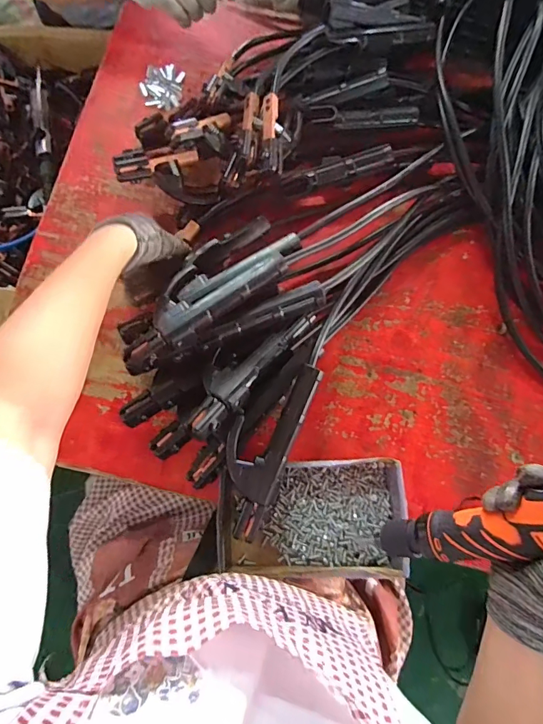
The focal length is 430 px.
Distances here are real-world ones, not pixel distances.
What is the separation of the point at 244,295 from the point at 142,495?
0.35 metres

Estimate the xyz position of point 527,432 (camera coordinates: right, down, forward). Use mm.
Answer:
(318, 88, 536)

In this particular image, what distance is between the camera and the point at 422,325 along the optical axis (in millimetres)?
566

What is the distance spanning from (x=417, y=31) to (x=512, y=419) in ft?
1.74

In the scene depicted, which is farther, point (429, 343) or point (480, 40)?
point (480, 40)

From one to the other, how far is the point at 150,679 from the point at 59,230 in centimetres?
56.5

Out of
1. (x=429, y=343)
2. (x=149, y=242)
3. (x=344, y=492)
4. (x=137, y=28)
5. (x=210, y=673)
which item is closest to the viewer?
(x=210, y=673)

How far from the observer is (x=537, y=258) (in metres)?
0.53

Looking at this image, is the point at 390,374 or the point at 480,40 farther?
the point at 480,40

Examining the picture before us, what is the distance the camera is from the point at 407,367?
0.56 m

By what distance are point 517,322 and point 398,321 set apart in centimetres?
14.6

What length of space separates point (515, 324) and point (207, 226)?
420 millimetres

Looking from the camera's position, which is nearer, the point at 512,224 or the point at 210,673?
the point at 210,673

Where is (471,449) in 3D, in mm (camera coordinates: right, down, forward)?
(246, 108, 530)

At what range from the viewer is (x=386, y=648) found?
484 millimetres

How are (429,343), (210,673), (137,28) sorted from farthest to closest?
(137,28), (429,343), (210,673)

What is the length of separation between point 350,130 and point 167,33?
0.34 metres

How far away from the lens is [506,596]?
0.32 meters

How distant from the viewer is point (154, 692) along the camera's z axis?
23.8cm

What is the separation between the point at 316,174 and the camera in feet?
1.85

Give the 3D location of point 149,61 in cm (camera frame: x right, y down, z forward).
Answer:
(-18.3, -45.3, 64.8)

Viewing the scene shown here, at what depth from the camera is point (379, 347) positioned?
56.4cm

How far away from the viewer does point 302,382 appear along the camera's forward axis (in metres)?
0.47
